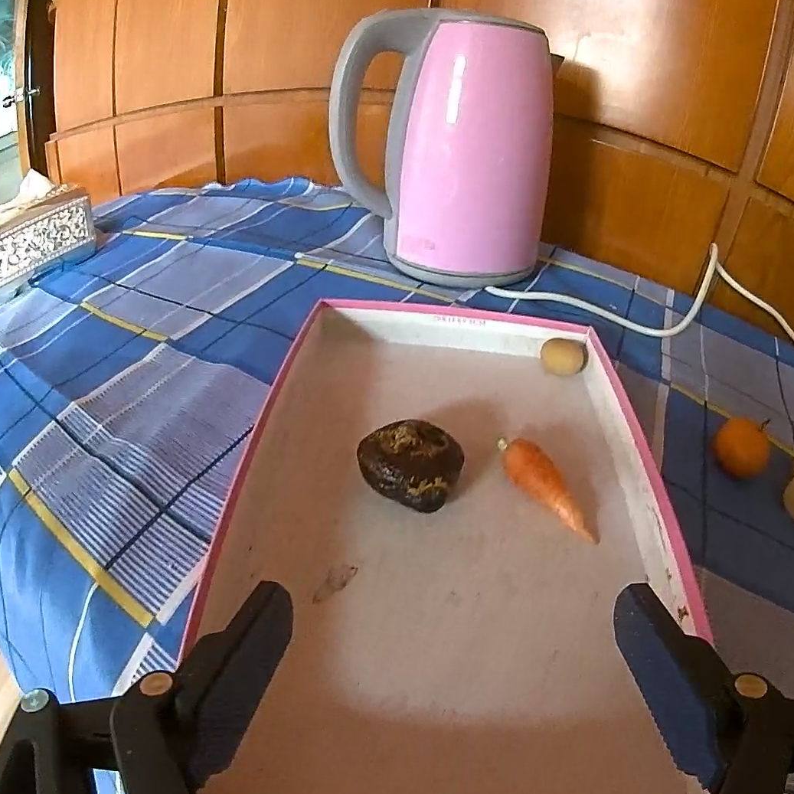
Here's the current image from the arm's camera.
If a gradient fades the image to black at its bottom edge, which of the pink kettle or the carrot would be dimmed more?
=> The carrot.
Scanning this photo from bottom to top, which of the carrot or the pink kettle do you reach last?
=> The pink kettle.
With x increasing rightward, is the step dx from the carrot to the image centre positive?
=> No.
